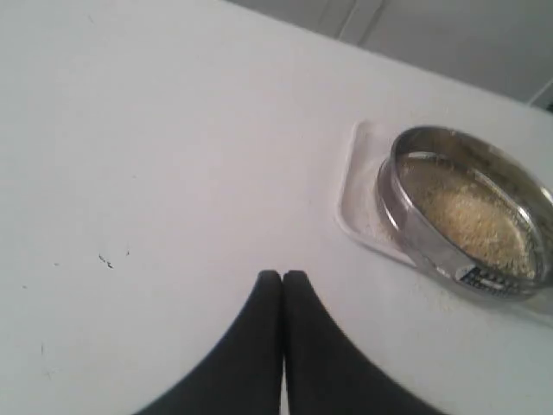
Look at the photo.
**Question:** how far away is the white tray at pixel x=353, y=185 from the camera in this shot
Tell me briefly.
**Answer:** Maybe 46.2 centimetres.

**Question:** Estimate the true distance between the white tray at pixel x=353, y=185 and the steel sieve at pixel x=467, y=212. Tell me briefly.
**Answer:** Straight line: 12.2 centimetres.

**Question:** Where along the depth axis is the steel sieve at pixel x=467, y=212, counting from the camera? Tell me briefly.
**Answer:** 45.5 centimetres, roughly.

